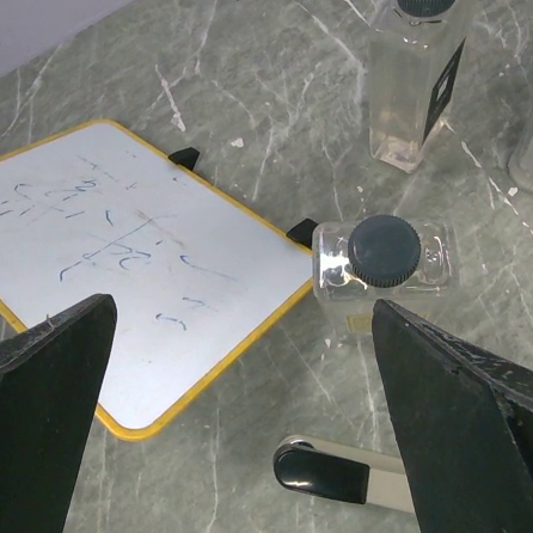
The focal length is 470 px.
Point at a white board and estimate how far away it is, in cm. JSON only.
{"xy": [84, 215], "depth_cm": 39.5}
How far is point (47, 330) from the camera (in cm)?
11.1
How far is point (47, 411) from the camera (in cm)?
10.2
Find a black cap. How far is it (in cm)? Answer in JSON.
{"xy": [384, 245], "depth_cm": 23.0}
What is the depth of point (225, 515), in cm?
37.4
